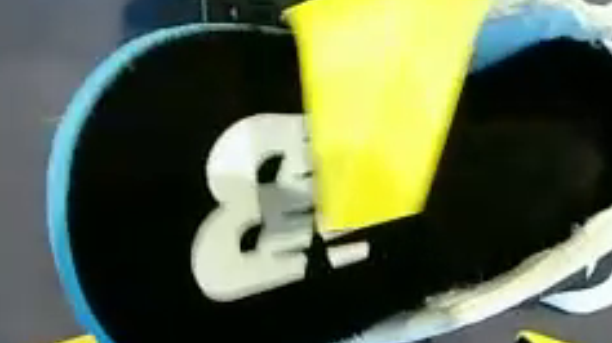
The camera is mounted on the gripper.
Question: If x runs from the photo's left edge rightward, is the white logo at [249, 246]'s x minus the insole's x positive? Return JSON.
Answer: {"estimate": "yes"}

Question: Along the camera's left-right direction, which way would the white logo have to move to get farther from the insole: right or left? Return JSON.
Answer: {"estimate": "right"}

